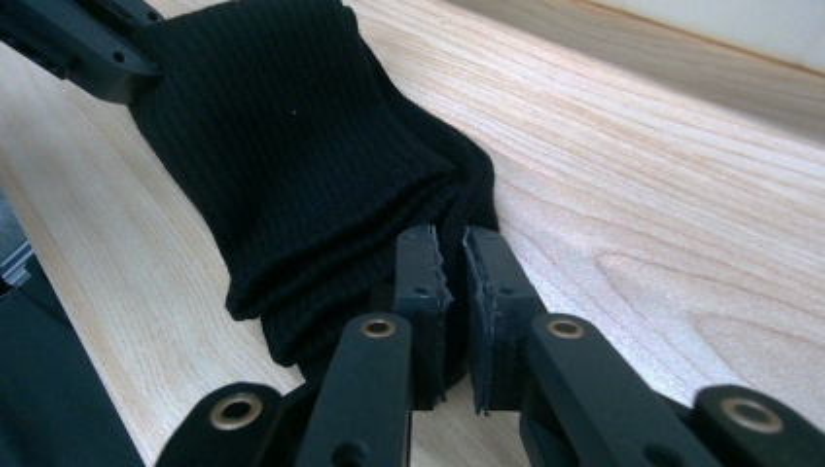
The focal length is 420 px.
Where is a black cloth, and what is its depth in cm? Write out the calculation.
Location: (314, 164)
Edge pixels: (199, 211), (414, 106)
Span in pixels = √((414 − 199)² + (211 − 106)²) = 239 px
Actual span ≈ 7.4 cm
Depth = focal length × actual span / span in pixels = 420 × 7.4 / 239 = 13.0 cm
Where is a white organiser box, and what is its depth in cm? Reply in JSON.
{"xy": [775, 28], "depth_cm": 12.5}
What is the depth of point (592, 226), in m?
0.125
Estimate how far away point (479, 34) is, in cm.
17.4
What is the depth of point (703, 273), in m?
0.111
